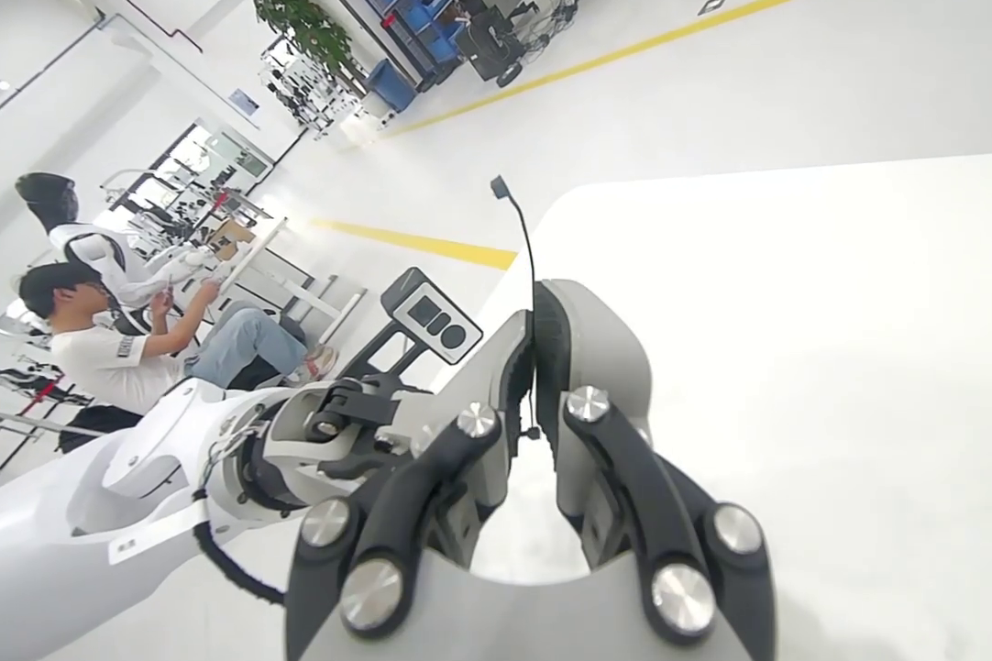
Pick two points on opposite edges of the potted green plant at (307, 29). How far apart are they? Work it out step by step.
Physical span ≈ 51.4 cm
Edge pixels: (294, 46), (323, 9)
Span in pixels = sqrt((323 - 294)^2 + (46 - 9)^2) = 47 px
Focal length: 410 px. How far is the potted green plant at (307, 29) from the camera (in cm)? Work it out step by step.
Distance from the camera = focal length * physical span / span in pixels = 410 * 51.4 / 47 = 448.4 cm
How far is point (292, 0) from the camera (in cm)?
433.5
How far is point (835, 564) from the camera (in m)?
0.217
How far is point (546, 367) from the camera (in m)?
0.109
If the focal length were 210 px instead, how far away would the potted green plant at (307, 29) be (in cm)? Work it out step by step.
Distance from the camera = focal length * physical span / span in pixels = 210 * 51.4 / 47 = 229.7 cm
